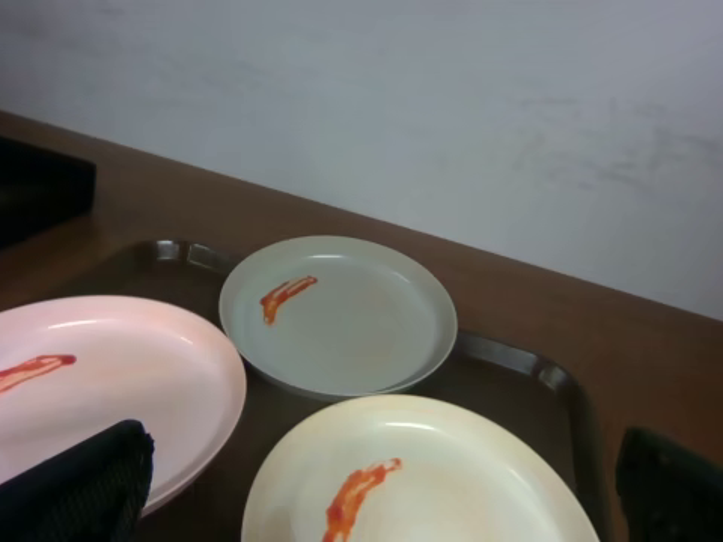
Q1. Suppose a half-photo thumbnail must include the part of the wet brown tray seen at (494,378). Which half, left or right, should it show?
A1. Right

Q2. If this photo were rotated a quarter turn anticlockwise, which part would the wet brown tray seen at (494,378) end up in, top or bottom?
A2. Top

